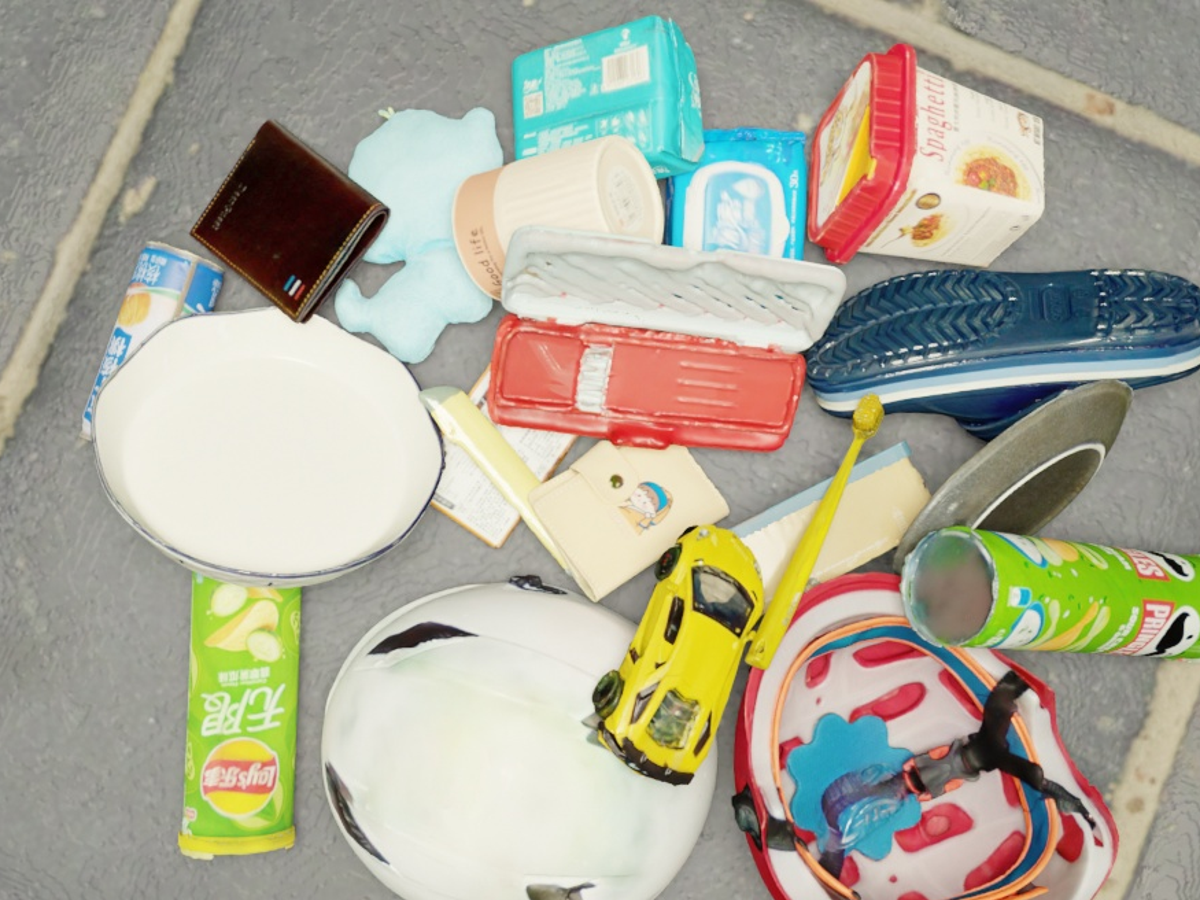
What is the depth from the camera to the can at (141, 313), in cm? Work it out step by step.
Edge pixels: (160, 242), (89, 438)
Physical size parallel to the image plane ≈ 13.6 cm
Size in the image = √((160 − 89)² + (438 − 242)²) = 208 px
Focal length ≈ 1260 px
Distance from the camera = focal length × physical size ÷ size in the image = 1260 × 13.6 ÷ 208 = 82.4 cm
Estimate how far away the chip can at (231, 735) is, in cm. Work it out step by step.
Edge pixels: (244, 586), (236, 854)
Physical size parallel to the image plane ≈ 17.1 cm
Size in the image = √((244 − 236)² + (854 − 586)²) = 268 px
Distance from the camera = focal length × physical size ÷ size in the image = 1260 × 17.1 ÷ 268 = 80.4 cm
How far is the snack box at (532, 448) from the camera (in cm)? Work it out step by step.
Edge pixels: (568, 433), (490, 547)
Physical size parallel to the image plane ≈ 9.2 cm
Size in the image = √((568 − 490)² + (547 − 433)²) = 138 px
Distance from the camera = focal length × physical size ÷ size in the image = 1260 × 9.2 ÷ 138 = 84.0 cm
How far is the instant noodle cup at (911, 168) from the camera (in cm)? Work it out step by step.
Edge pixels: (809, 155), (1043, 155)
Physical size parallel to the image plane ≈ 15.1 cm
Size in the image = 1043 − 809 = 234 px
Distance from the camera = focal length × physical size ÷ size in the image = 1260 × 15.1 ÷ 234 = 81.3 cm
